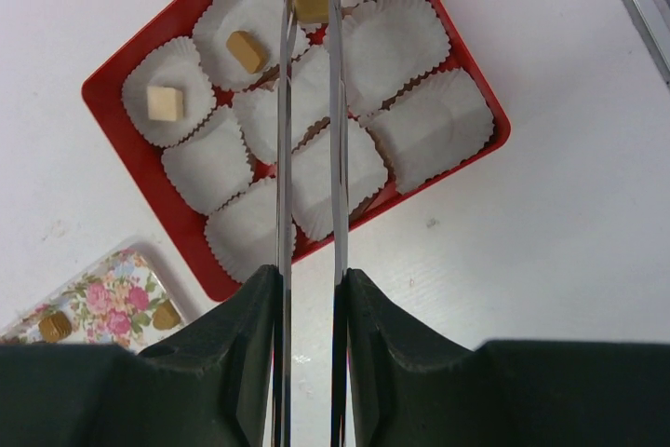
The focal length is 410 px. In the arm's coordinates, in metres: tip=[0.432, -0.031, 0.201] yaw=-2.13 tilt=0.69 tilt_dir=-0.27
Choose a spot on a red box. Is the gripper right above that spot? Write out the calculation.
Red box: at (171, 25)
Spot straight below the gripper: (366, 198)
Offset right in the image ≈ -0.150 m
Offset up in the image ≈ 0.133 m
Image right, in the arm's axes = (cos(yaw), sin(yaw)) = (cos(-2.13), sin(-2.13)) = (-0.531, -0.848)
Image up, in the arm's axes = (-sin(yaw), cos(yaw)) = (0.848, -0.531)
Move = offset right * image right + offset up * image up = -0.150 * (-0.531, -0.848) + 0.133 * (0.848, -0.531) = (0.192, 0.057) m
Goal = tip + move = (0.432, -0.031) + (0.192, 0.057) = (0.624, 0.026) m
Distance to move = sqrt(0.192^2 + 0.057^2) = 0.200 m
Lined up (within 0.02 m)? 0.200 >= 0.02, so no
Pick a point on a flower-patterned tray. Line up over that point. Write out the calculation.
Flower-patterned tray: at (108, 302)
Spot straight below the gripper: (366, 198)
Offset right in the image ≈ -0.264 m
Offset up in the image ≈ -0.118 m
Image right, in the arm's axes = (cos(yaw), sin(yaw)) = (cos(-2.13), sin(-2.13)) = (-0.531, -0.848)
Image up, in the arm's axes = (-sin(yaw), cos(yaw)) = (0.848, -0.531)
Move = offset right * image right + offset up * image up = -0.264 * (-0.531, -0.848) + (-0.118) * (0.848, -0.531) = (0.040, 0.287) m
Goal = tip + move = (0.432, -0.031) + (0.040, 0.287) = (0.472, 0.256) m
Distance to move = sqrt(0.040^2 + 0.287^2) = 0.290 m
Lined up to begin with (within 0.02 m)? 0.290 >= 0.02, so no
